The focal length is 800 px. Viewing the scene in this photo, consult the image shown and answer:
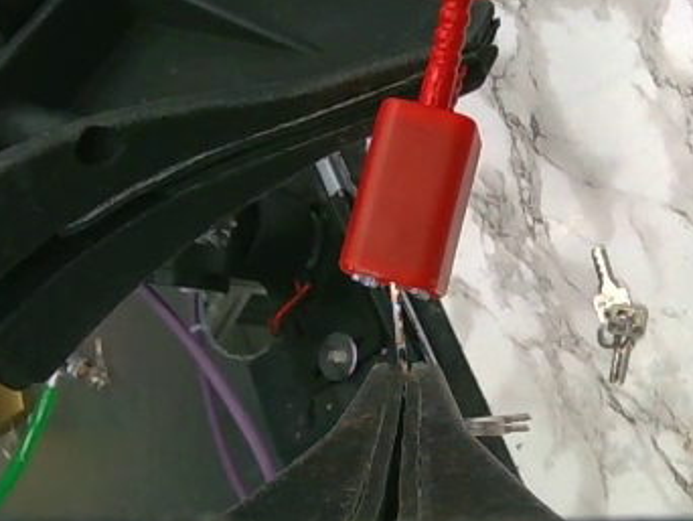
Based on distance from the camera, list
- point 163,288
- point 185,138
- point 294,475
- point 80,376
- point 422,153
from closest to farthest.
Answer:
point 294,475
point 422,153
point 185,138
point 163,288
point 80,376

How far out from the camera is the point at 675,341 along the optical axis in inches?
14.77

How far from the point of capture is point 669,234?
384 millimetres

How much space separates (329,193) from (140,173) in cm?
38.1

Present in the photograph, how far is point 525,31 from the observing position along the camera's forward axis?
0.45m

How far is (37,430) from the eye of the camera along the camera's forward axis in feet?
2.25

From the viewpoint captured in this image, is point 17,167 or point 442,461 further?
point 17,167

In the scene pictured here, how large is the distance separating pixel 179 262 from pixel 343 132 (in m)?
0.28

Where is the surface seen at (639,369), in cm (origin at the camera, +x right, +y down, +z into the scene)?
(14.7, 5.5, 38.5)

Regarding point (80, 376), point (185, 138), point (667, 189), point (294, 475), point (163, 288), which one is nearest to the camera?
point (294, 475)

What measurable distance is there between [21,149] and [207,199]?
38 mm

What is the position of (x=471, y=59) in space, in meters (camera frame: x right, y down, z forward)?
(0.025, -0.041, 0.161)

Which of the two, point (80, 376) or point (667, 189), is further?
point (80, 376)

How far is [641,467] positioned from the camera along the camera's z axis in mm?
378

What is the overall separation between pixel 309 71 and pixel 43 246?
0.205 feet

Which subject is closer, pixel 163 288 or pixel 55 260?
pixel 55 260

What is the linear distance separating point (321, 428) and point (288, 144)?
1.207ft

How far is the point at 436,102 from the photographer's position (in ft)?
0.45

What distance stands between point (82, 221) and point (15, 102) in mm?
25

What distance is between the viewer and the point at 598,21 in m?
0.42

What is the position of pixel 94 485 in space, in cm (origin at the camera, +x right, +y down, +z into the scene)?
(-19.8, 17.9, 65.3)

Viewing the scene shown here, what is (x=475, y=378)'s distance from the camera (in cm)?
44.9

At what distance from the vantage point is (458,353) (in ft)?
1.50
